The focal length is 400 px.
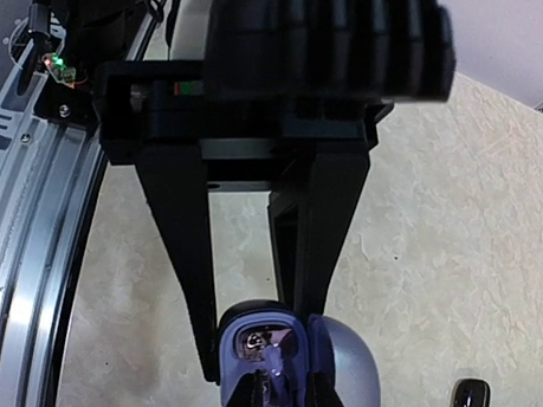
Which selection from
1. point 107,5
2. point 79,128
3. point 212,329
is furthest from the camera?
point 79,128

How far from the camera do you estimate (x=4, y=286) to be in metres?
0.287

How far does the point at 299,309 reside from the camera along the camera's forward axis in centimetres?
12.9

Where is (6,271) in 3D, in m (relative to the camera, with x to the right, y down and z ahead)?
(-0.227, 0.061, 0.292)

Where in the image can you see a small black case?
[470, 401]

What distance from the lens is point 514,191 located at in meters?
0.516

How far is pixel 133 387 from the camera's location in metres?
0.296

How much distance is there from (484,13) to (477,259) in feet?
1.214

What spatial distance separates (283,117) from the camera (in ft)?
0.394

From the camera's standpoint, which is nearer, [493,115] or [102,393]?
[102,393]

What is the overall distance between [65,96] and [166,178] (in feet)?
1.007

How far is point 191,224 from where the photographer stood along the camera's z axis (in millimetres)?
116

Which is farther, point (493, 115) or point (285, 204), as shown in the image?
point (493, 115)

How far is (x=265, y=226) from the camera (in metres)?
0.381

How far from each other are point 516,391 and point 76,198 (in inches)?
21.21

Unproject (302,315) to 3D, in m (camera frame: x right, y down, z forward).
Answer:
(0.010, 0.036, 0.128)

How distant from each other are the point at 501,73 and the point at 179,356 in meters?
0.680

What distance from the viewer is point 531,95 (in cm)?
65.2
